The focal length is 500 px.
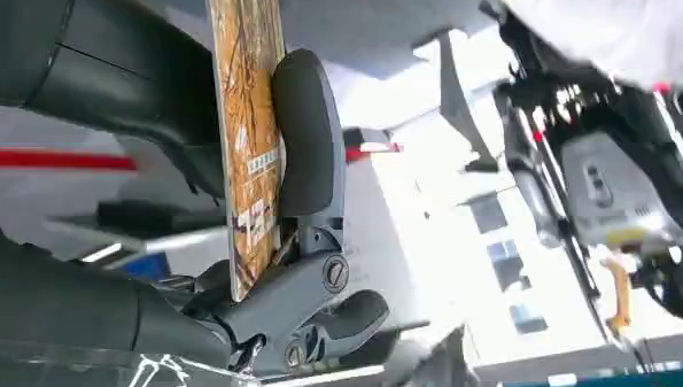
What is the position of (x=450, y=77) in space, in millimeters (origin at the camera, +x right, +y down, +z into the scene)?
(755, -819, 3585)

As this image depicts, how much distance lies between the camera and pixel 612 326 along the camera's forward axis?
1682mm

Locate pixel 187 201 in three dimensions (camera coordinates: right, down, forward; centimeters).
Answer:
(-31.6, 1.7, 98.9)

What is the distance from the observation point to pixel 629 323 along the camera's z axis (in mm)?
1658

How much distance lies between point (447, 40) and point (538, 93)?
76.05 inches

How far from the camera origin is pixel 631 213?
5.268 ft

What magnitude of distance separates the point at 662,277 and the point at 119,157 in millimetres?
1712

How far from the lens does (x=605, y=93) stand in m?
1.715

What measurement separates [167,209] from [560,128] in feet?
4.703

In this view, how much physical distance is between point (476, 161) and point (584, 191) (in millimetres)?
1899

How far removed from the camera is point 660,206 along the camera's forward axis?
5.126 feet

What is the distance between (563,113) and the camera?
72.14 inches

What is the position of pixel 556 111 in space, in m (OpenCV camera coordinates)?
(0.755, -0.291, 1.849)

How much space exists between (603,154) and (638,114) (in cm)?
15.6

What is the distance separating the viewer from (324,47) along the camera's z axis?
315.7 cm

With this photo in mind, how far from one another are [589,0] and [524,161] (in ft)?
4.630

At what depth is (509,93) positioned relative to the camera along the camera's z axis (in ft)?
6.471

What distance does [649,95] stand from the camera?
1.645 m
